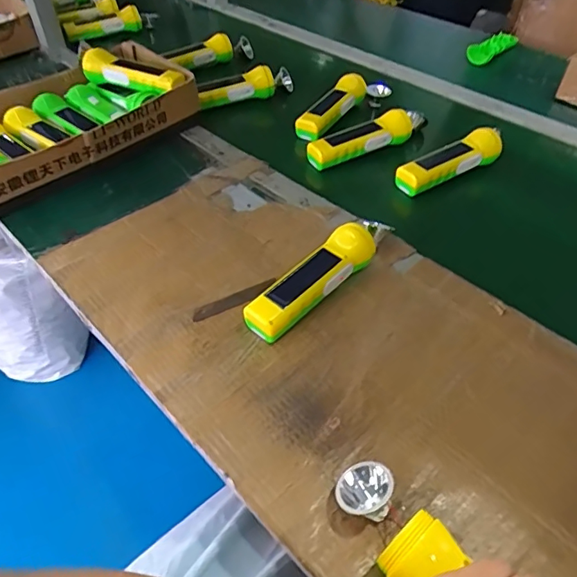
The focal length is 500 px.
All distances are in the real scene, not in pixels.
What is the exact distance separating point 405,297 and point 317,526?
260 mm

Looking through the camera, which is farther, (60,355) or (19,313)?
(60,355)

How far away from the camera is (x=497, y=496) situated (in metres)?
0.399

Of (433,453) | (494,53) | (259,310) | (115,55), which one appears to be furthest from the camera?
(494,53)

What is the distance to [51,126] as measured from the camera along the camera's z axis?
746mm

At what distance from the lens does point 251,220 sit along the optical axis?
64.6 centimetres

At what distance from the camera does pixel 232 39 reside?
3.225ft

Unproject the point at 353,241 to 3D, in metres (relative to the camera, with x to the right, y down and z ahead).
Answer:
(0.070, -0.051, 0.544)

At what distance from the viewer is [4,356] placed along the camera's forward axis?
1217 millimetres

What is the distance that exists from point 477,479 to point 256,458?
0.597ft

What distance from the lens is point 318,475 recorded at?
407mm

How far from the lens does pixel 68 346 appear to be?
4.232 feet

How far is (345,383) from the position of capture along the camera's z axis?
1.543 feet

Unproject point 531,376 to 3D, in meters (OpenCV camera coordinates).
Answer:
(0.232, 0.084, 0.476)

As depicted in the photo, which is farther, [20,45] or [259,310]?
[20,45]

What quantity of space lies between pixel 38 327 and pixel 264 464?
99.5cm

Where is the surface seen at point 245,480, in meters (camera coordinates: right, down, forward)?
(-0.035, 0.157, 0.407)

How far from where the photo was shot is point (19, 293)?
44.81 inches

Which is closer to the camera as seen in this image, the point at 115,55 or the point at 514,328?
the point at 514,328

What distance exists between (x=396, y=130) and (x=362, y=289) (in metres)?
0.323

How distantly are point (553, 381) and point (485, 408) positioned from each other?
3.08 inches

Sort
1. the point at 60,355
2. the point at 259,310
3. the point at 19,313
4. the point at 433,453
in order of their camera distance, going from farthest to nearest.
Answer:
the point at 60,355, the point at 19,313, the point at 259,310, the point at 433,453

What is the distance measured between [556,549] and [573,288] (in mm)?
713
